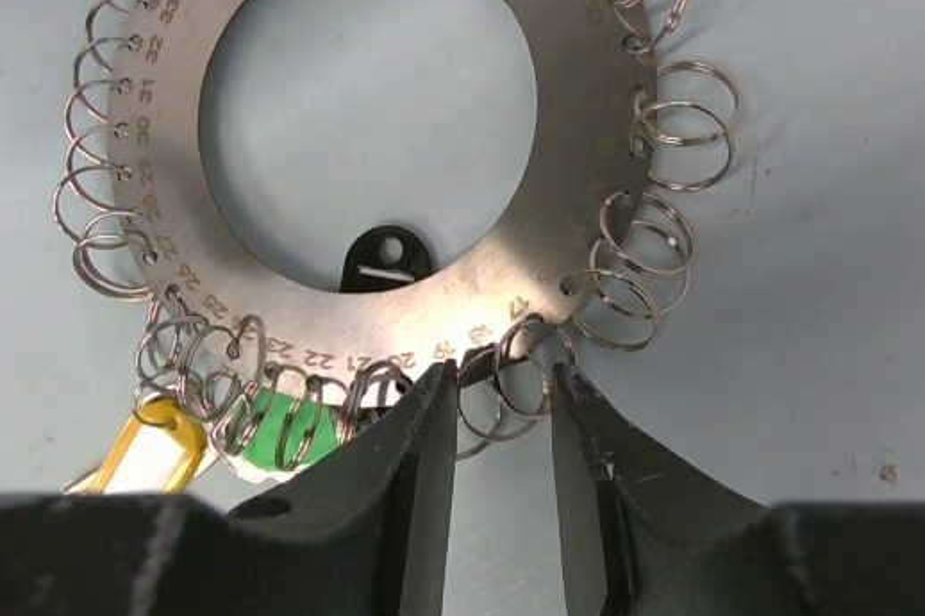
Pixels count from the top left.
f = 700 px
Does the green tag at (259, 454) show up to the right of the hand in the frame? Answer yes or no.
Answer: no
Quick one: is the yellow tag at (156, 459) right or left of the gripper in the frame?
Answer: left
